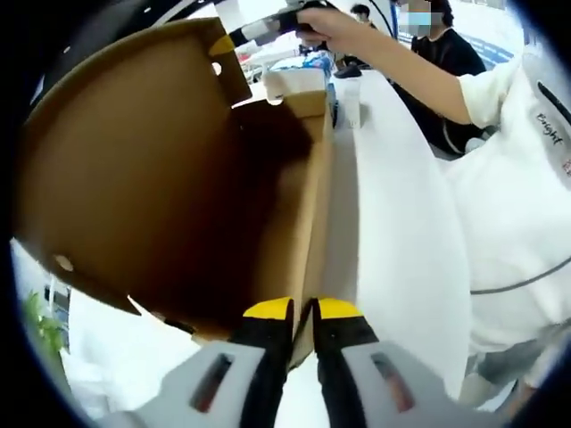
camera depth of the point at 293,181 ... 9.5in.
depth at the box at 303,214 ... 8.3in.
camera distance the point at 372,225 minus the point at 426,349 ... 3.3in.
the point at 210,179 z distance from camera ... 7.9in.
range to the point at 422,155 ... 9.4in.
